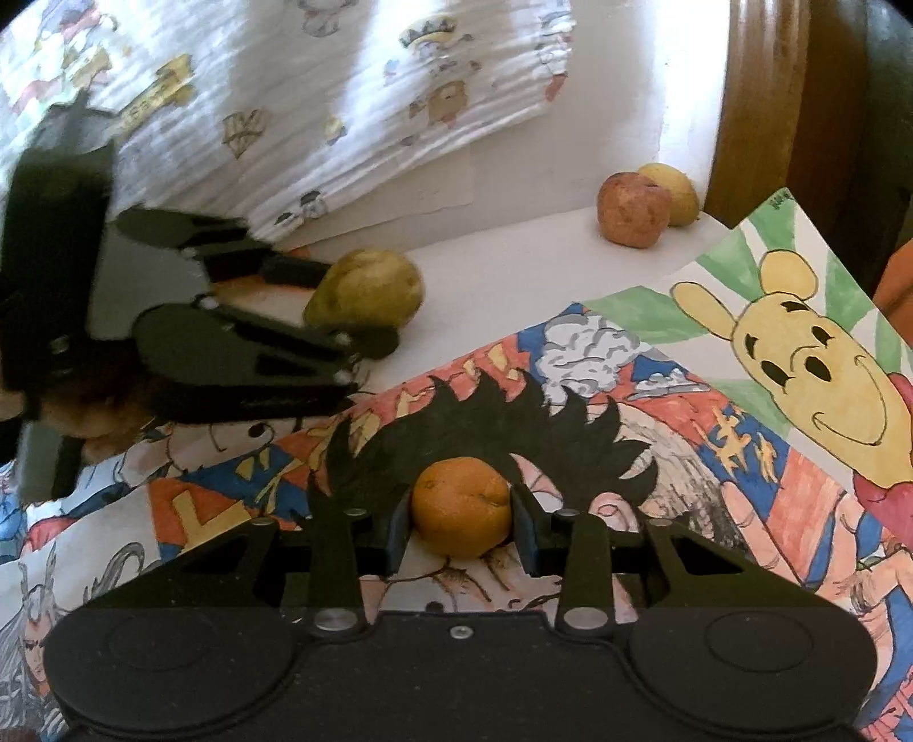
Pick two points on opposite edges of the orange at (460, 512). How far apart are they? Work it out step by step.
Real span ≈ 3.6 cm
Edge pixels: (458, 457), (463, 560)
Span in pixels = √((463 − 458)² + (560 − 457)²) = 103 px
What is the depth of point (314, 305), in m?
0.217
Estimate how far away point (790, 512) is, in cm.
13.5
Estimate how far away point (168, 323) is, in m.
0.119
